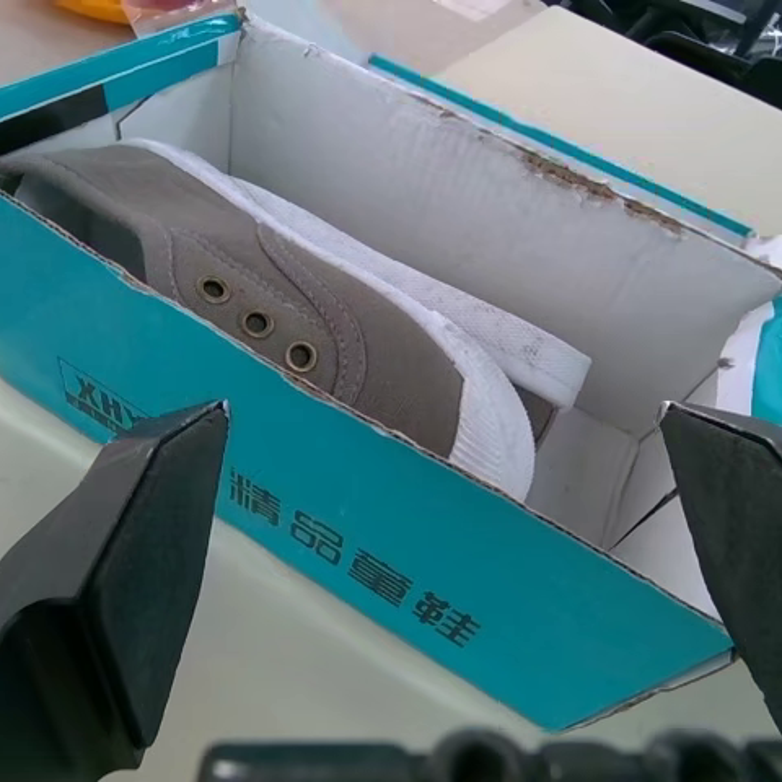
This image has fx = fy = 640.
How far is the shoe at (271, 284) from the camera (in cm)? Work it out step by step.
Real span: about 15.4 cm
Edge pixels: (66, 151), (534, 454)
Apparent span = sqrt((534 - 66)^2 + (454 - 151)^2) = 558 px
Distance = focal length * real span / apparent span = 640 * 15.4 / 558 = 17.7 cm
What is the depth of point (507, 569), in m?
0.146
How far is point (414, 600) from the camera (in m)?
0.179
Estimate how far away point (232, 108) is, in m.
0.266
